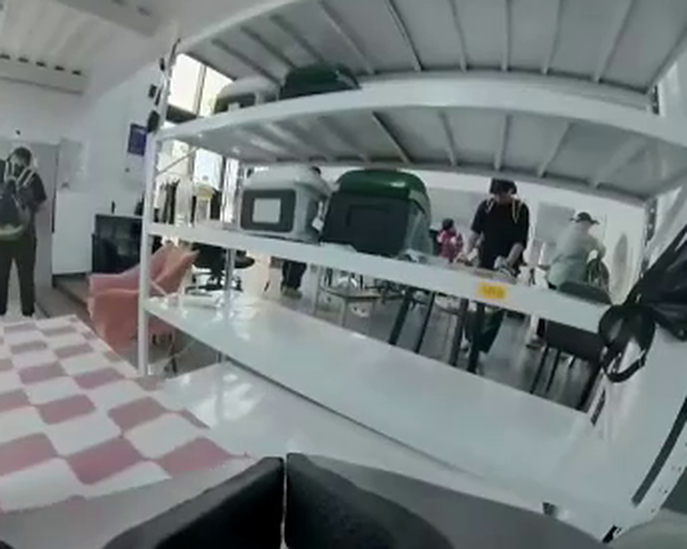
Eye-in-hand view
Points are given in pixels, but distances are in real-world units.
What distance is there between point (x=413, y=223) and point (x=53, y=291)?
Around 395.6 centimeters.

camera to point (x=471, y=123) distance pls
Around 79.3 centimeters.

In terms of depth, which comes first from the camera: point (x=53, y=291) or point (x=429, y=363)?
Point (x=429, y=363).

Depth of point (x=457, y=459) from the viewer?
Around 68.2 centimeters.

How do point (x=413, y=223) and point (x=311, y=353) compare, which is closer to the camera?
Point (x=413, y=223).

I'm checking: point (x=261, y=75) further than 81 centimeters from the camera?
Yes.

